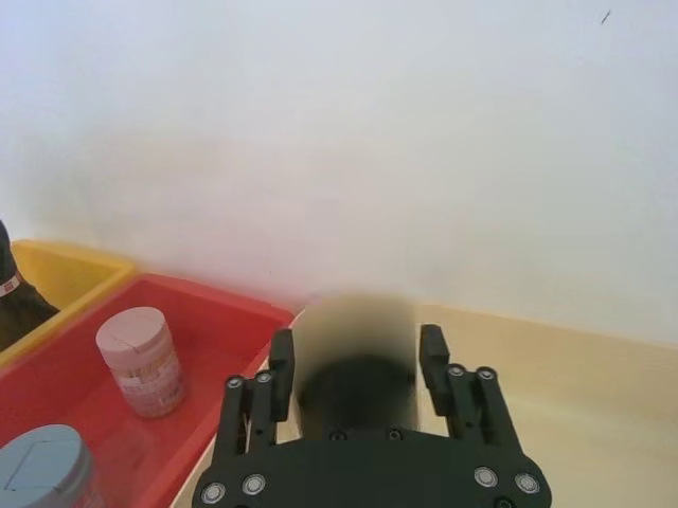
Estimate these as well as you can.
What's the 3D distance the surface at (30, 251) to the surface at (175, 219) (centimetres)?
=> 20.7
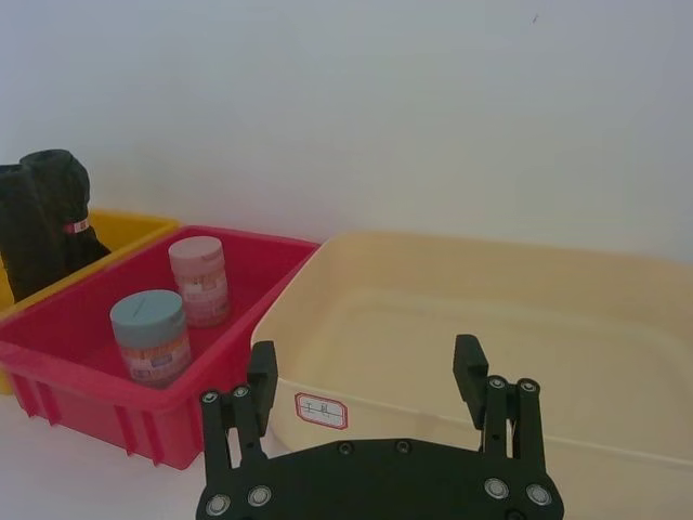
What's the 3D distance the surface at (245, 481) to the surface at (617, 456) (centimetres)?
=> 17.3
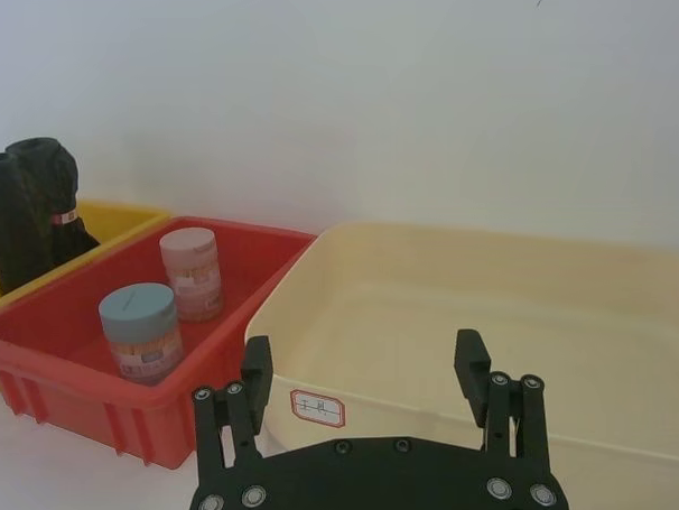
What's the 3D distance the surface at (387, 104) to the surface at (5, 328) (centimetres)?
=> 36.1
